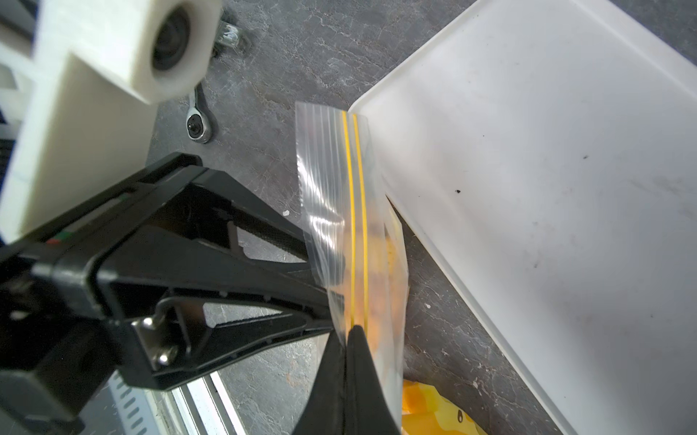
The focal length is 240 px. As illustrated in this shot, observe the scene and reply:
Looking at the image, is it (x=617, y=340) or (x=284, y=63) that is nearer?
(x=617, y=340)

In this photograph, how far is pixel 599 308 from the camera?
0.209 meters

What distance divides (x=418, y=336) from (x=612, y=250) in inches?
7.20

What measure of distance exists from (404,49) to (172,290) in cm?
30.7

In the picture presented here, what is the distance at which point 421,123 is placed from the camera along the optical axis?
0.260m

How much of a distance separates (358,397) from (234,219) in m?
0.091

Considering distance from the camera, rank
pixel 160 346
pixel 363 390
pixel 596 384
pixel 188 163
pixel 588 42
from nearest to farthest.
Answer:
pixel 363 390 → pixel 160 346 → pixel 188 163 → pixel 596 384 → pixel 588 42

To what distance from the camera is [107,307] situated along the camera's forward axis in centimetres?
7.6

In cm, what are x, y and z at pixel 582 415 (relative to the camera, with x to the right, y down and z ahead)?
(19.8, 15.7, 20.1)

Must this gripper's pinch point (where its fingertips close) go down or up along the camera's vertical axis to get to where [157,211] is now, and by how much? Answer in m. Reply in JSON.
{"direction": "up", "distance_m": 0.050}

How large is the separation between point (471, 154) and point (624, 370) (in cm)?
20.8

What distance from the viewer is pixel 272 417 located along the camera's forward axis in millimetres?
247

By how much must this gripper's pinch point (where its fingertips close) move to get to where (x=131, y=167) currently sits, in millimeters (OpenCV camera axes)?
(-91, -68, 9)

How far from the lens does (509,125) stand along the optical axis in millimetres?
243

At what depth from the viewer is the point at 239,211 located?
0.116m

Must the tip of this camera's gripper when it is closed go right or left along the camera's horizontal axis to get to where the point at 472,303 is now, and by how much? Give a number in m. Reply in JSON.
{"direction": "right", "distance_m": 0.120}

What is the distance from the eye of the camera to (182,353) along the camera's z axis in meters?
0.099

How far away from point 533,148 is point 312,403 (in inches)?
10.96

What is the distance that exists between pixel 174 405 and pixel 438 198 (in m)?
0.352

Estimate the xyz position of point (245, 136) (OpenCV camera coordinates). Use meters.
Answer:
(-0.120, -0.085, 0.302)

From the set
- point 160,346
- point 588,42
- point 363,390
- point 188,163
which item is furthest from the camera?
point 588,42

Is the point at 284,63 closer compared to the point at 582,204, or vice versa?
the point at 582,204

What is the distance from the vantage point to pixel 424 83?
10.46 inches

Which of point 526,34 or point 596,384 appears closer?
point 596,384

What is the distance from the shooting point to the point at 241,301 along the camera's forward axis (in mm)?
90

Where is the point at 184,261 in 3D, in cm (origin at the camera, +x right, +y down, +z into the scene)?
(-5.2, 1.6, 8.1)

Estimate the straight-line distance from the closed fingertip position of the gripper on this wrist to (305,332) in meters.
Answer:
0.022
